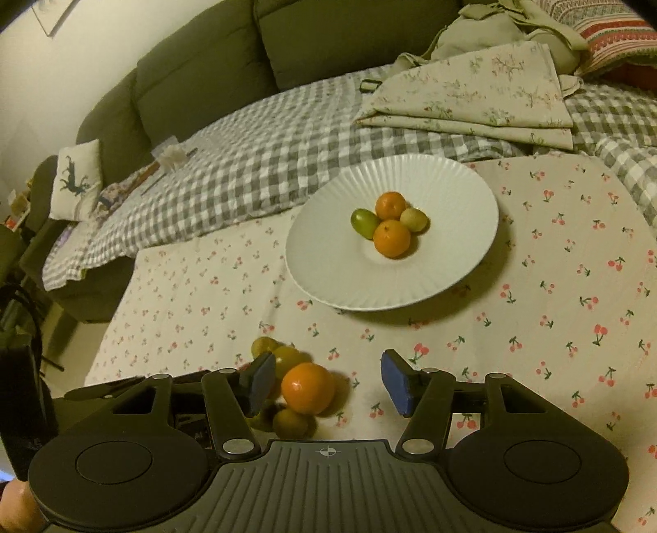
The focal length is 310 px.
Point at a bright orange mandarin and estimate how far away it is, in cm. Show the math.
Location: (308, 388)
Edge pixels: (284, 376), (331, 400)
Size in pixels = √((331 - 284)² + (400 - 376)²) = 53 px
True size ≈ 4.0 cm
Distance from the camera = focal length × true size / size in pixels = 310 × 4.0 / 53 = 23.4 cm
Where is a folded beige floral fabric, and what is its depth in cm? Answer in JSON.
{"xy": [472, 94], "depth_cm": 35.2}
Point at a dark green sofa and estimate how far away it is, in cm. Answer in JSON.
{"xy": [205, 70], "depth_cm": 75.0}
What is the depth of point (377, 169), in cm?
34.9
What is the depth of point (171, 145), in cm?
61.0
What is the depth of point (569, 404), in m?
0.15
